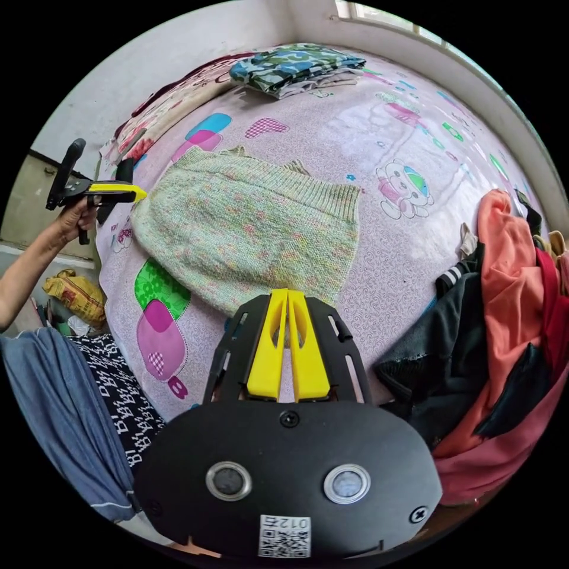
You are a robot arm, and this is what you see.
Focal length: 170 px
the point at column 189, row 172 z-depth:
0.281 meters
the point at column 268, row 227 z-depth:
0.247 meters
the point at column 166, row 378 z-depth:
0.285 meters
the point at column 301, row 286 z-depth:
0.233 meters
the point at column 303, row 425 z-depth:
0.043 meters
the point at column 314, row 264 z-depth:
0.232 meters
